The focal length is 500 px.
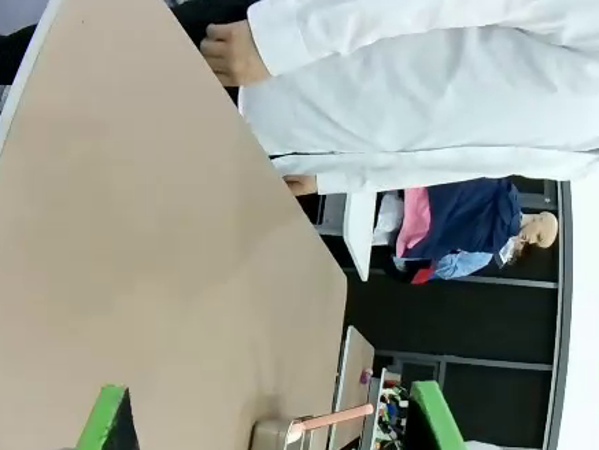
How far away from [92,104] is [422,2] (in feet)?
1.27

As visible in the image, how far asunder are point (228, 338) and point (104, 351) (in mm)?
241

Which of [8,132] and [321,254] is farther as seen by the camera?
[321,254]

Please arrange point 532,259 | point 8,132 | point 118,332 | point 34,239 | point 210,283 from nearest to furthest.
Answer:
point 8,132
point 34,239
point 118,332
point 210,283
point 532,259

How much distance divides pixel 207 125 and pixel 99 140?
0.576 feet

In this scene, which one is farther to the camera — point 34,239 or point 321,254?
point 321,254

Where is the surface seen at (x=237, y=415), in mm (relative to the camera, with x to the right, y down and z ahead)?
(-78, 246, 610)

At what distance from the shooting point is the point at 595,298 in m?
3.99

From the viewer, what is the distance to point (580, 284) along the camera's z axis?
4048 mm

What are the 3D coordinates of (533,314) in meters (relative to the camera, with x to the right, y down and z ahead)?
(2.177, 0.795, 4.203)

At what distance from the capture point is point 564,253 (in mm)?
4231

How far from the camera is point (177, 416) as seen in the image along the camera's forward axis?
0.45m

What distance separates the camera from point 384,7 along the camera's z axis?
0.52 meters

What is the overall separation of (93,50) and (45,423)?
0.26 m

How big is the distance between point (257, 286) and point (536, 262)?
4.37 m

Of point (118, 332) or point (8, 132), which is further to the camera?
point (118, 332)

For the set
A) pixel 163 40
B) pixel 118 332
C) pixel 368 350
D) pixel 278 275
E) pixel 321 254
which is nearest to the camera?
pixel 118 332

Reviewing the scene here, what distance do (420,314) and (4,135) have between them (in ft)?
14.97

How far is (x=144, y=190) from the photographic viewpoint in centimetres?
38.7

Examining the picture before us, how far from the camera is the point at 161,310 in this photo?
16.48 inches

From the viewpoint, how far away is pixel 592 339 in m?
3.90

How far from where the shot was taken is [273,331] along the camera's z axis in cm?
73.3

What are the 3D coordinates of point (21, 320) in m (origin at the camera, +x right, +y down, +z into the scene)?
(-0.165, 0.055, 0.259)
